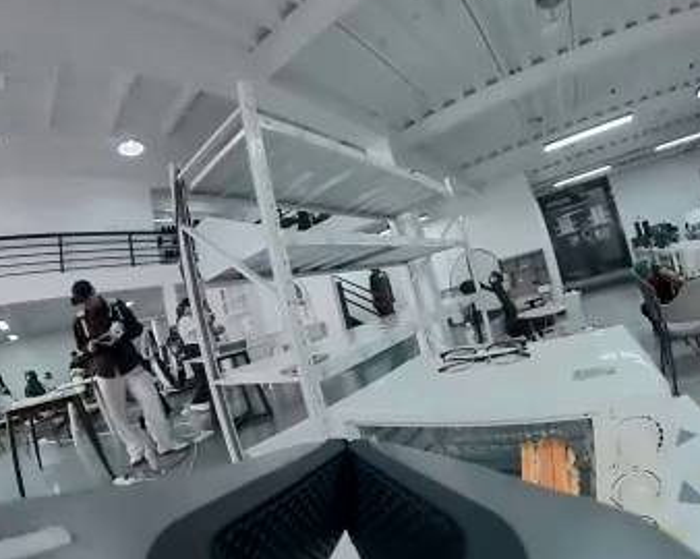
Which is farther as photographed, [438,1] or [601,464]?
[438,1]

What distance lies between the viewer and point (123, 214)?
581.3 centimetres

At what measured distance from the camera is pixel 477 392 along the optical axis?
368mm

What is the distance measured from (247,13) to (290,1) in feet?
0.86

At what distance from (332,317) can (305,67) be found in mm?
3431

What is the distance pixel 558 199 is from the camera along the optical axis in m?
4.54

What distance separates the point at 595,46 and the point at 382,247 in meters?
2.93

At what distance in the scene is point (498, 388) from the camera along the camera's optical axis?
360mm

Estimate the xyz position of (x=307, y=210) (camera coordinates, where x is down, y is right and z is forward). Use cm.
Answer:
(-44.6, -27.3, 197.0)

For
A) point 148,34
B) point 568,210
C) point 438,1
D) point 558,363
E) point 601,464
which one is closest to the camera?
point 601,464

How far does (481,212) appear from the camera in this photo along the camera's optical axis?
5081 mm

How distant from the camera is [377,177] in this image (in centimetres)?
170.0

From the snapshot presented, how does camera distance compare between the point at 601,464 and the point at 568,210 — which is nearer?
the point at 601,464

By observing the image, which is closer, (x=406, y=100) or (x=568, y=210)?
(x=406, y=100)

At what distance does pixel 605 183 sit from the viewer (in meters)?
4.08

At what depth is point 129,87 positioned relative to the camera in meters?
3.47

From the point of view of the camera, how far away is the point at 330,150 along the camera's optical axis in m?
1.25

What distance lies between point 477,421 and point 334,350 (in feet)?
2.60

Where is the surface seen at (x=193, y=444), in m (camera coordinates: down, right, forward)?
(1.479, -1.417, 2.458)

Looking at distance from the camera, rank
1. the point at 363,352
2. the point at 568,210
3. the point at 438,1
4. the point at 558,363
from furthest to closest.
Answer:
the point at 568,210
the point at 438,1
the point at 363,352
the point at 558,363

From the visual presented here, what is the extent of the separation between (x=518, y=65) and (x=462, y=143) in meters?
1.53

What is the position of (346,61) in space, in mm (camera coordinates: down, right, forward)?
(-1640, -30, 2076)

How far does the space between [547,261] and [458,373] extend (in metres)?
5.24
